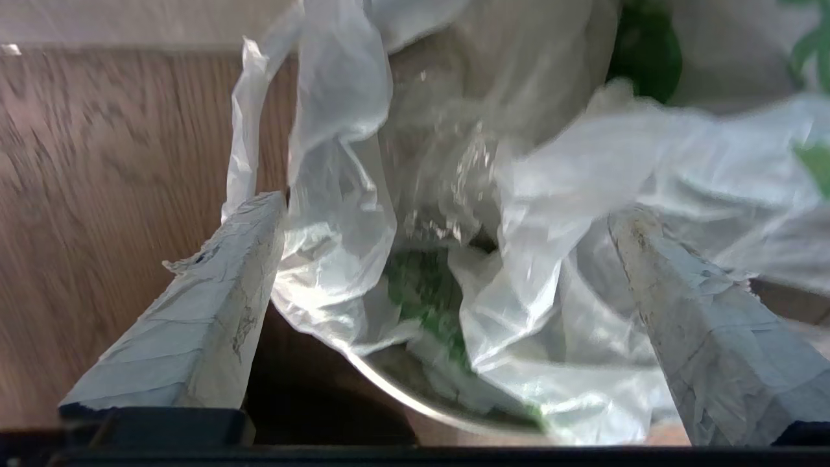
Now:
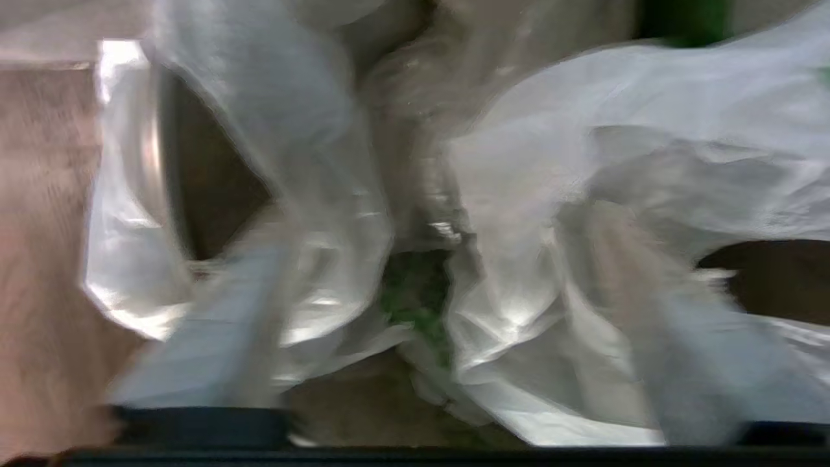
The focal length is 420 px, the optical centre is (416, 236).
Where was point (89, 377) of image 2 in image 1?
[50, 366]
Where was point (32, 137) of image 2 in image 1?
out of view
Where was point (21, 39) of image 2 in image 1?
out of view
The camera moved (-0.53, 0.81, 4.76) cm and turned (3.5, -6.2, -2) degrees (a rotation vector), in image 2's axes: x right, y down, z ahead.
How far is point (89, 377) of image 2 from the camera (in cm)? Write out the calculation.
Same point in image 1: (50, 366)
Lens distortion: small
Corrected for the turn = (50, 366) rotated by (-3.5, 6.2, 2) degrees = (113, 371)
Shift in x = 113 - 89 = 24 px
Pixels from centre = 113 - 416 = -303 px
Depth = (focal length · move right - pixels from centre · move ahead) / shift = (420 · (-0.53) - (-303) · 4.76) / 24 = (-222.6 - (-1442.28)) / 24 = 1219.68 / 24 = 50.8 cm
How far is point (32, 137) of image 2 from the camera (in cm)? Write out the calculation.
Same point in image 1: out of view, so can't triangulate
Depth ≈ 41.5 cm
